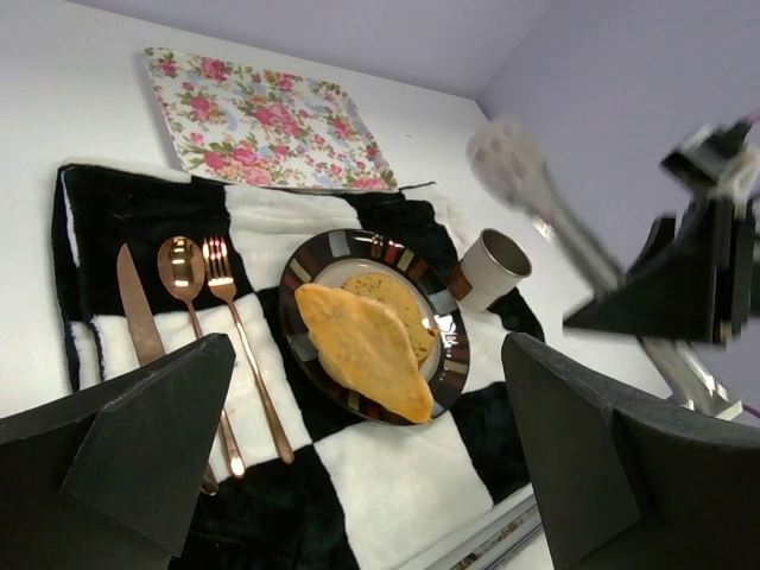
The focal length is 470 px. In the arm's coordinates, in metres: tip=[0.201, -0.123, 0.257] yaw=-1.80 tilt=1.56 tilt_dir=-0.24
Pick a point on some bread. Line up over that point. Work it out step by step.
Bread: pixel (362, 349)
Spot straight below the gripper: (197, 509)
Offset right in the picture ≈ 0.097 m
Offset up in the picture ≈ 0.126 m
Picture right, in the arm's axes = (cos(yaw), sin(yaw)) = (cos(-1.80), sin(-1.80)) = (-0.227, -0.974)
Picture up, in the arm's axes = (-sin(yaw), cos(yaw)) = (0.974, -0.227)
Move = offset right × picture right + offset up × picture up = 0.097 × (-0.227, -0.974) + 0.126 × (0.974, -0.227) = (0.101, -0.123) m
New position = tip + move = (0.201, -0.123) + (0.101, -0.123) = (0.302, -0.246) m
Length of the move = √(0.101² + (-0.123)²) = 0.159 m
Already lined up (within 0.02 m)? 0.159 ≥ 0.02, so no
